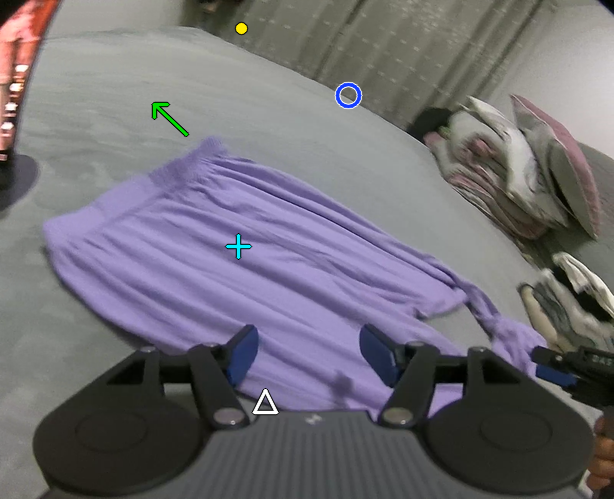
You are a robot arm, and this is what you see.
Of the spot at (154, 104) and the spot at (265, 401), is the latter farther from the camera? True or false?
False
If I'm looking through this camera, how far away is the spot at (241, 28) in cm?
Looks like 179.2 cm.
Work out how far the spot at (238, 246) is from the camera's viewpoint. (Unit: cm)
It's 20.1 cm away.
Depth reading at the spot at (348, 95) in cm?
It's 211.1 cm away.
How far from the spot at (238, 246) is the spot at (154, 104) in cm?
About 29.7 cm.
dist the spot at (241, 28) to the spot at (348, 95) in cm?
114.0 cm or so.
